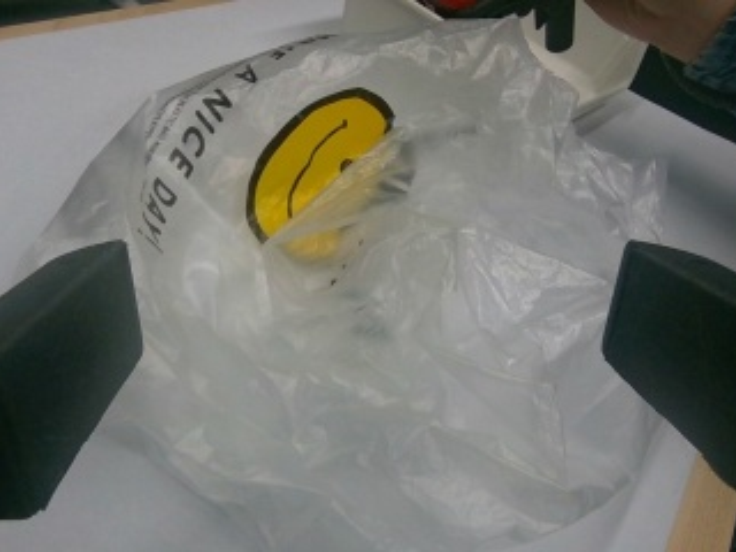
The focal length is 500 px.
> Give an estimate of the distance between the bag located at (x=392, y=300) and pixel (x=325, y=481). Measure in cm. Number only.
7.5
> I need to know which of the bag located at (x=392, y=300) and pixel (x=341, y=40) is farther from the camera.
pixel (x=341, y=40)
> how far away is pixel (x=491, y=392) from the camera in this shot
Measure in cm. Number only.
18.6
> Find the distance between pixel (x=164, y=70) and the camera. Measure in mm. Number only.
372
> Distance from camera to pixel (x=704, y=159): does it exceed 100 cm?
no
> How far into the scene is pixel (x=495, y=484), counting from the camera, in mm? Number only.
164
